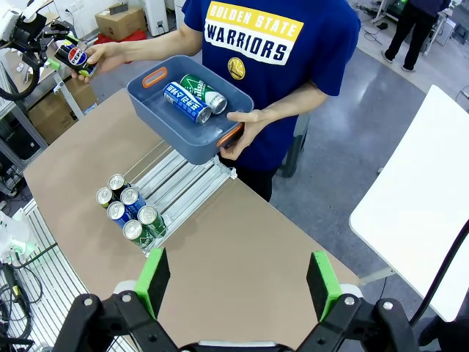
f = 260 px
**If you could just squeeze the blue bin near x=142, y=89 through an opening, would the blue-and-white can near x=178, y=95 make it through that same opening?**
yes

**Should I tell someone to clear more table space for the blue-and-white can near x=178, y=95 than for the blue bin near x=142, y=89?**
no

